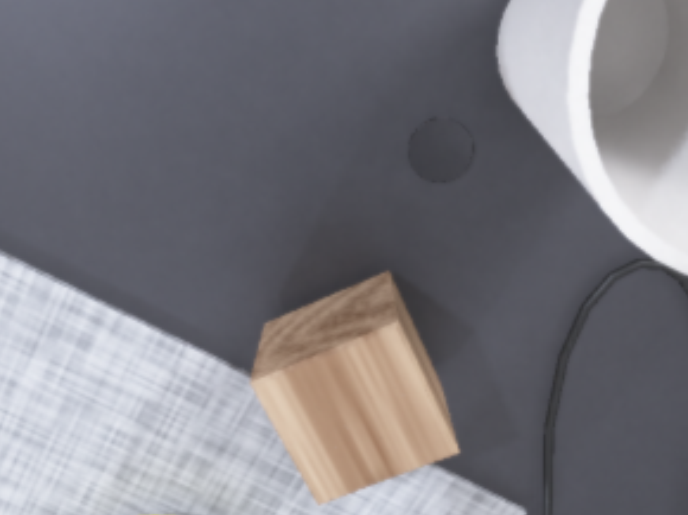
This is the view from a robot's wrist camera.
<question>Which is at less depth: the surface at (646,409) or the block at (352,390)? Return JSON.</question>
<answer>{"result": "block at (352,390)"}</answer>
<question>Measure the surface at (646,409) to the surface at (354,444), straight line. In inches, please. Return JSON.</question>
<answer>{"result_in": 4.7}</answer>
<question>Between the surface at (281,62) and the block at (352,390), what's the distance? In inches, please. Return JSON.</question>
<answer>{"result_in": 4.0}</answer>
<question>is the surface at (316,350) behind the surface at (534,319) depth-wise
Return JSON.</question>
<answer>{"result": false}</answer>
